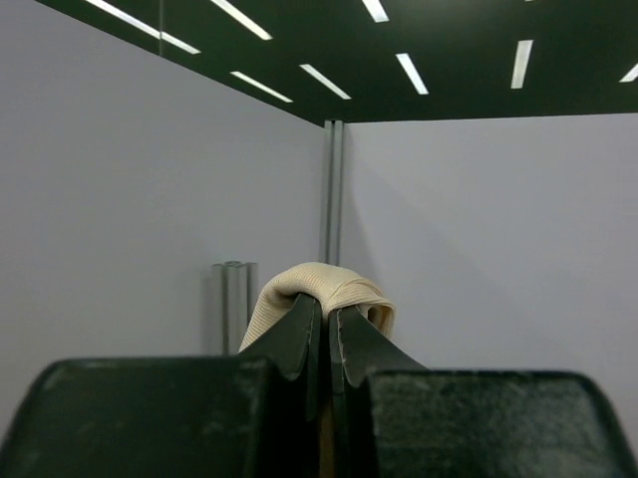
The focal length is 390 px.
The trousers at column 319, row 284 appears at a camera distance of 12.8 cm.
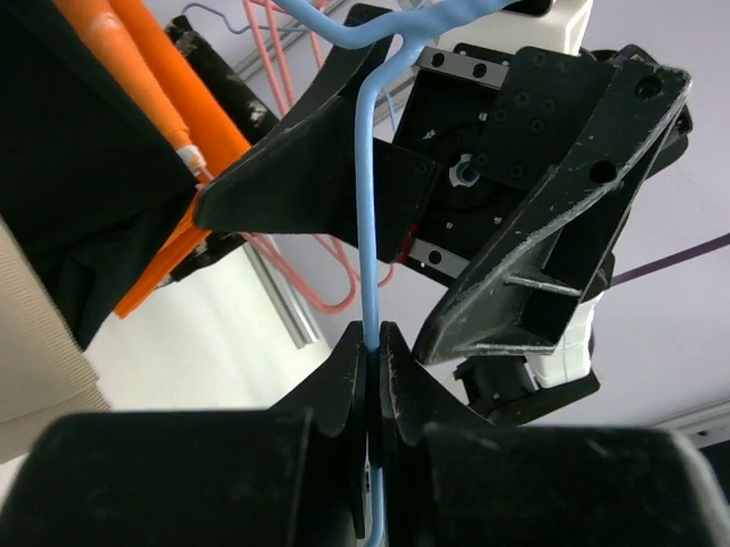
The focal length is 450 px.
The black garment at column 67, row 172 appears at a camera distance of 27.9 cm.
